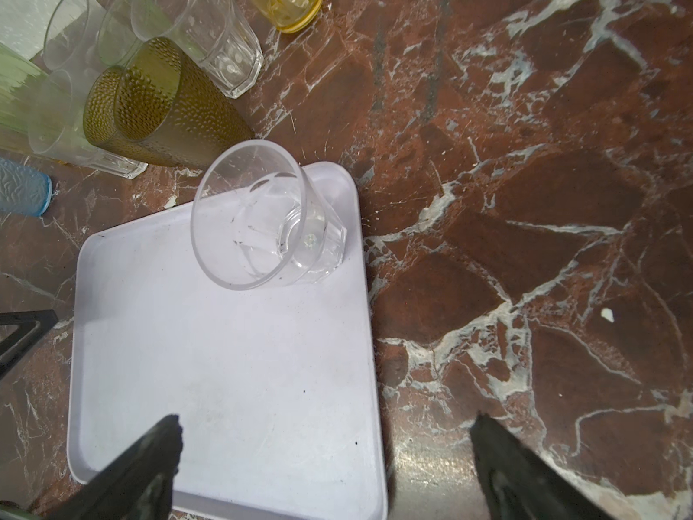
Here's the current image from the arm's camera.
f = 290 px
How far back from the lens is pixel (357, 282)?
Approx. 0.233 m
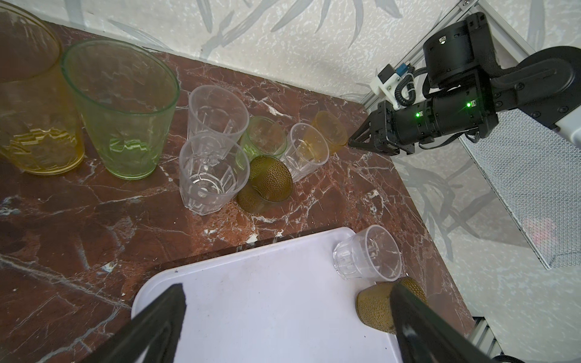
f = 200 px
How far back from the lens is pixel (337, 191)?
Approx. 0.486 m
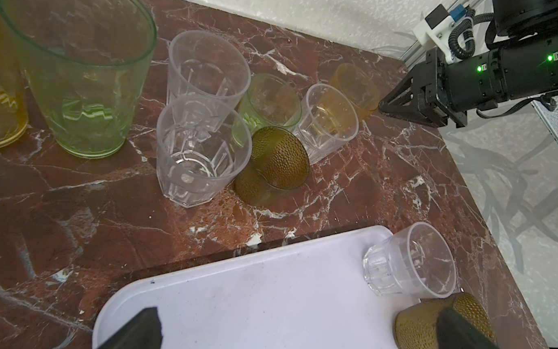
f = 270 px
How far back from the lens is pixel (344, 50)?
Approx. 0.605 m
